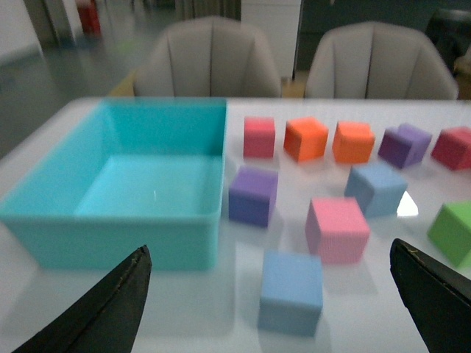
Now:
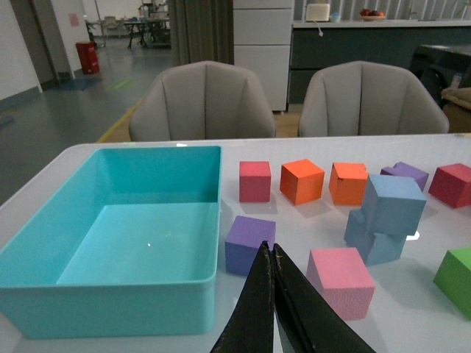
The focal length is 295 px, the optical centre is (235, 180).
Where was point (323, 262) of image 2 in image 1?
[322, 209]
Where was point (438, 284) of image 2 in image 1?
[431, 236]
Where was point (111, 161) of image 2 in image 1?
[116, 114]
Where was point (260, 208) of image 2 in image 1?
[264, 164]
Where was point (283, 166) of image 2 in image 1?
[288, 123]
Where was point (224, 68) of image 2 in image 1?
[232, 25]
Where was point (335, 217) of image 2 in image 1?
[337, 174]
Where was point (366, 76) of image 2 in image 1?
[378, 38]
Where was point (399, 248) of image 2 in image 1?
[397, 202]
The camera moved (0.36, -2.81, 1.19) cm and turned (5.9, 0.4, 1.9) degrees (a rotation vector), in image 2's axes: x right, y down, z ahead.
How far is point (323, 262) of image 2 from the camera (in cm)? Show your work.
Same point in image 1: (322, 209)
Lens distortion: small
Corrected for the turn = (322, 209) rotated by (-5.9, -0.4, -1.9) degrees = (322, 237)
Parallax in y = 237 - 262 = -25 px
Pixels from centre = 237 - 180 = 57 px
Depth = (focal length · move down - pixels from centre · move ahead) / parallax = (295 · (-2.81) - 57 · 1.19) / (-25) = (-828.95 - 67.83) / (-25) = -896.78 / (-25) = 35.9 cm
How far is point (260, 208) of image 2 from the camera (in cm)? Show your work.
Same point in image 1: (264, 164)
Lens distortion: small
Corrected for the turn = (264, 164) rotated by (-5.9, -0.4, -1.9) degrees = (262, 193)
Parallax in y = 193 - 208 = -15 px
Pixels from centre = 193 - 180 = 13 px
Depth = (focal length · move down - pixels from centre · move ahead) / parallax = (295 · (-2.81) - 13 · 1.19) / (-15) = (-828.95 - 15.47) / (-15) = -844.42 / (-15) = 56.3 cm
